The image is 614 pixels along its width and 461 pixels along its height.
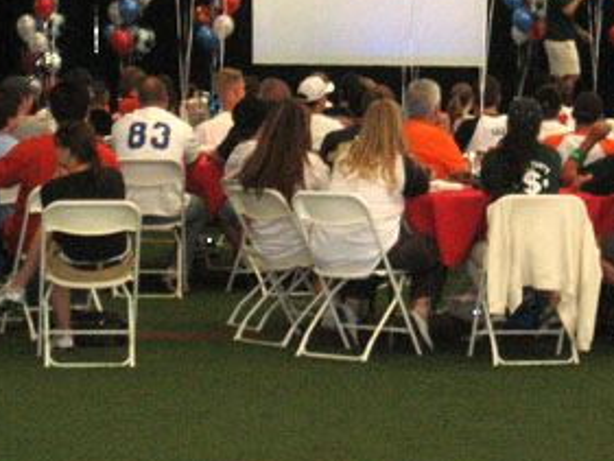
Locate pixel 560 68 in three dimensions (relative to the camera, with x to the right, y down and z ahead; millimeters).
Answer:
(2700, -1721, 24076)

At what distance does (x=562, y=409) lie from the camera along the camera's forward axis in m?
7.95

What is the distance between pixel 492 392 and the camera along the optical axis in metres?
8.37

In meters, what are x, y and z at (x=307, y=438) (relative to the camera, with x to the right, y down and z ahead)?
(0.00, 0.66, 7.33)

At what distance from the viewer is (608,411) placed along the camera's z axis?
312 inches

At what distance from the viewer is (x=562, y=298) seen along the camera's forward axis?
9.13m

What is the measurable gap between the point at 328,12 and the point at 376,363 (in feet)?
55.6

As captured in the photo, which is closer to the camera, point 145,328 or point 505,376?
point 505,376

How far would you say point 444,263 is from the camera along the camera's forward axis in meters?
9.48

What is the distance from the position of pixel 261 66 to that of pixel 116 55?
263cm

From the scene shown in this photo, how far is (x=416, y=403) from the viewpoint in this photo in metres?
8.09

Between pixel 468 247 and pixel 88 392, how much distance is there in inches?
75.9

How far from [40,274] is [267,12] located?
17.0 metres

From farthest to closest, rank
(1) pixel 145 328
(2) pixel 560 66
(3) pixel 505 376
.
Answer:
(2) pixel 560 66 → (1) pixel 145 328 → (3) pixel 505 376

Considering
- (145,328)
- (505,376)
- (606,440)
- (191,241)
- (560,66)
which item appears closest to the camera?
(606,440)

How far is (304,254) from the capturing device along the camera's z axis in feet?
31.7

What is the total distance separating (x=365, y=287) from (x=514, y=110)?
3.66ft

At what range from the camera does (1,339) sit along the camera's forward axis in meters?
9.88

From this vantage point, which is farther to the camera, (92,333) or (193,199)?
(193,199)

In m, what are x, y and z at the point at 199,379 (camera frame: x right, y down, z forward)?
(-0.41, 0.56, 8.70)

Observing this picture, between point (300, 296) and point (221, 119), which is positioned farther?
point (221, 119)

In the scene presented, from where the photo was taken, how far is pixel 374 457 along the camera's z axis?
22.9 ft

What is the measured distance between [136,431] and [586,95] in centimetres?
526
